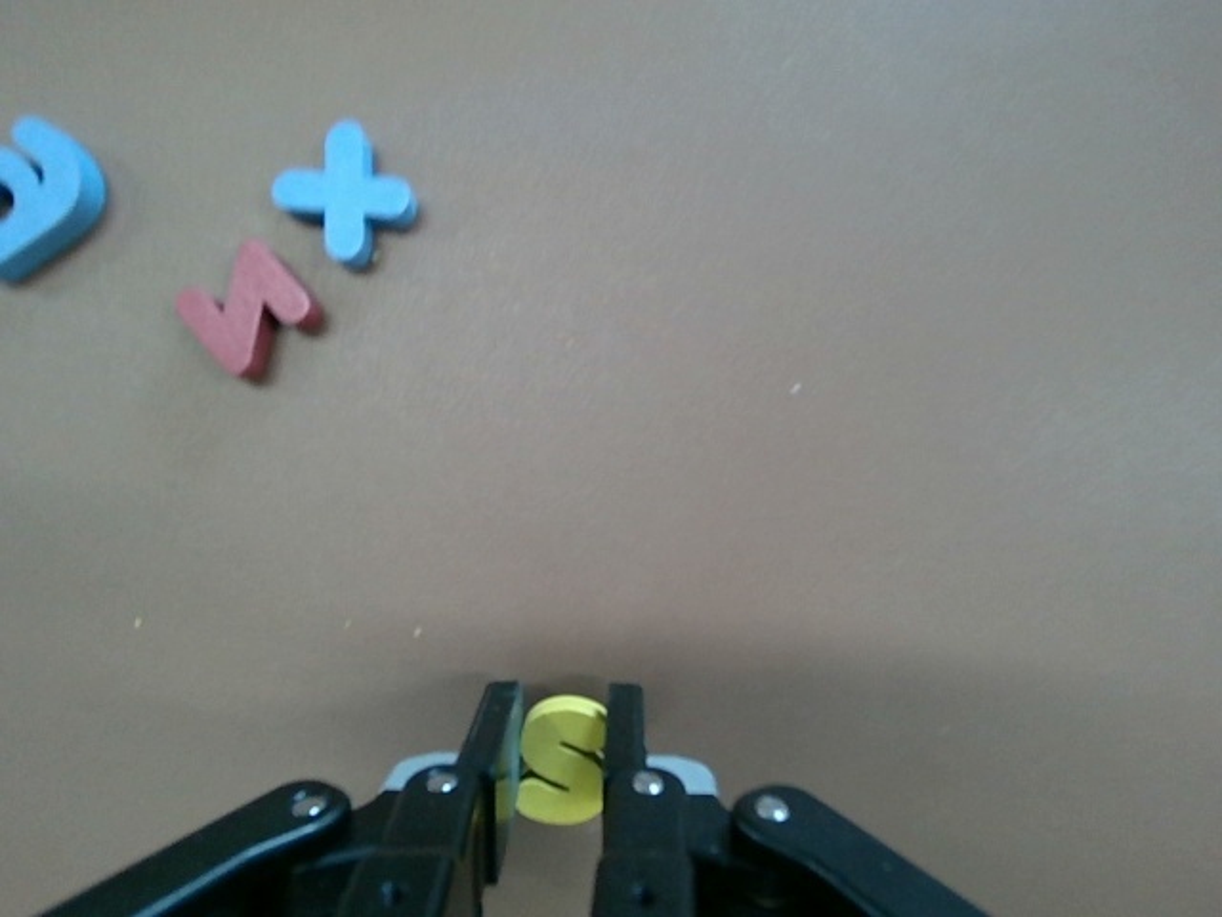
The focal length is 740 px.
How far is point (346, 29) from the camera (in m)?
0.172
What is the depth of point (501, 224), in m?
0.171
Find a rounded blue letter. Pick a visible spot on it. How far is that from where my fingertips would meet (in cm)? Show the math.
Where the fingertips would meet: at (567, 730), depth ≈ 16.4 cm
Rounded blue letter: at (44, 197), depth ≈ 16.2 cm
Ahead = object depth − fingertip depth = 16.2 − 16.4 = -0.2 cm
Right of the fingertips ≈ -11.5 cm
Down from the fingertips ≈ -11.8 cm
Straight-line distance = √(ahead² + right² + down²) = √((-0.2)² + (-11.5)² + (-11.8)²) = 16.5 cm
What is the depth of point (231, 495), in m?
0.167
